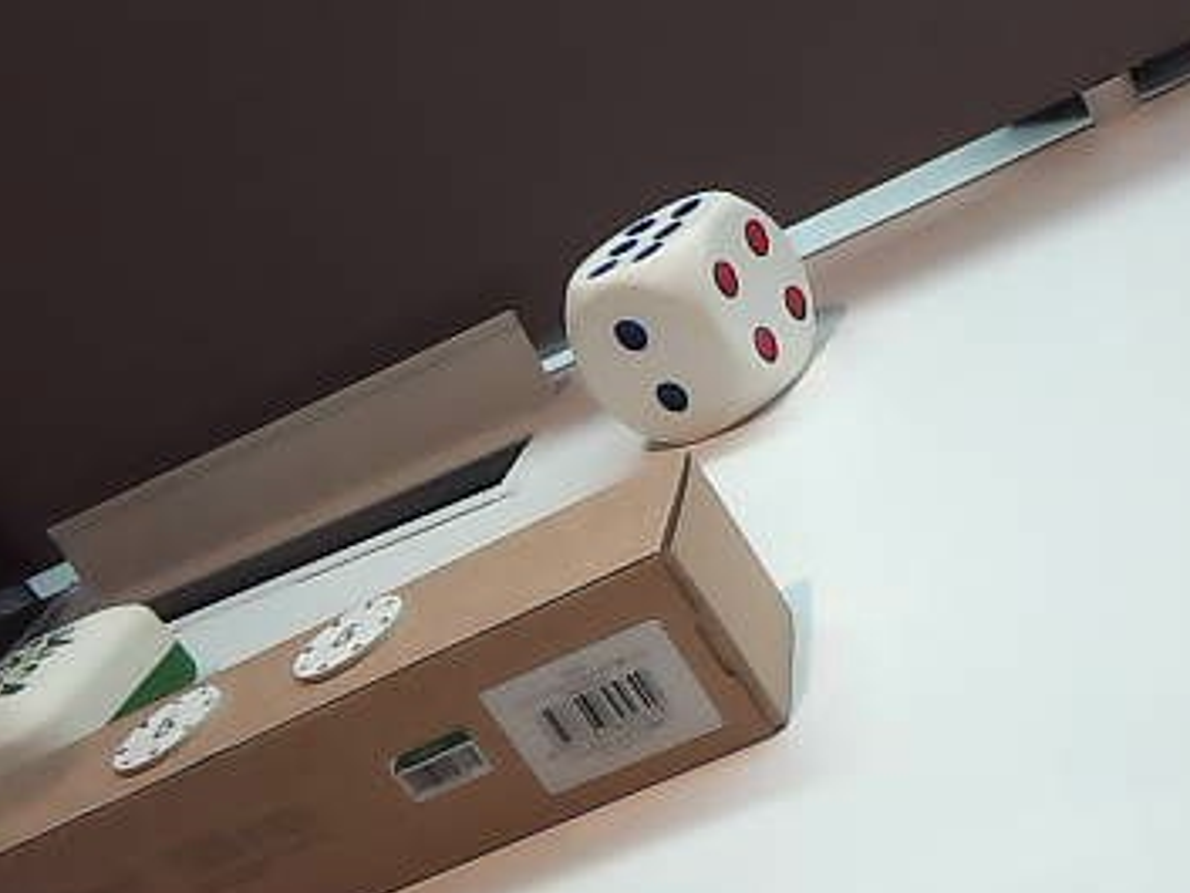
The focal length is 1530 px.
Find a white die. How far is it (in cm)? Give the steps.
Position in the image: (689, 321)
Opposite edges: (588, 388), (796, 250)
Apparent size = √((796 − 588)² + (388 − 250)²) = 250 px
True size ≈ 11.0 cm
Distance = focal length × true size / apparent size = 1530 × 11.0 / 250 = 67.3 cm
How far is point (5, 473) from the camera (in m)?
0.98
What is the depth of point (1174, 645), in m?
0.38
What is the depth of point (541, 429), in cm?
80.5
